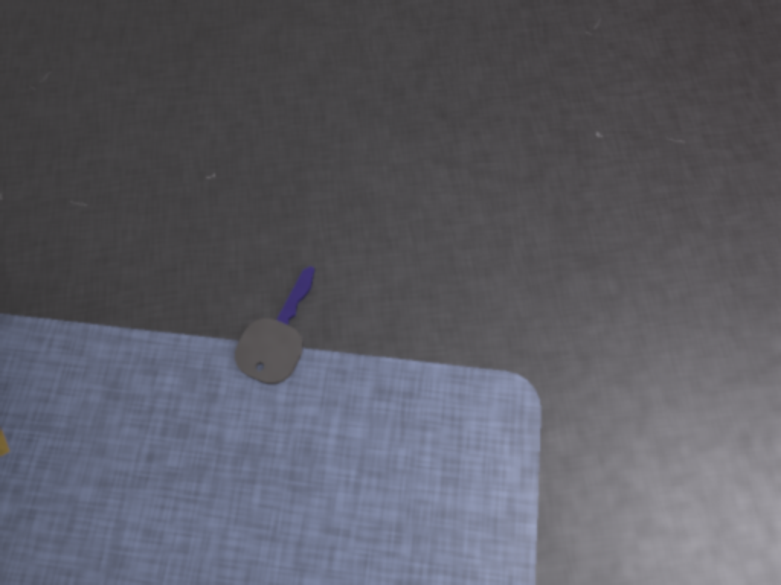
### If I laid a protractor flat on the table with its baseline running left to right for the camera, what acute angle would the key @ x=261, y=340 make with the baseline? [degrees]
66

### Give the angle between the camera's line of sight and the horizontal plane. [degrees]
68

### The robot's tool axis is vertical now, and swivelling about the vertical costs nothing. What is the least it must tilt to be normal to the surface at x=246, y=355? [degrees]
0

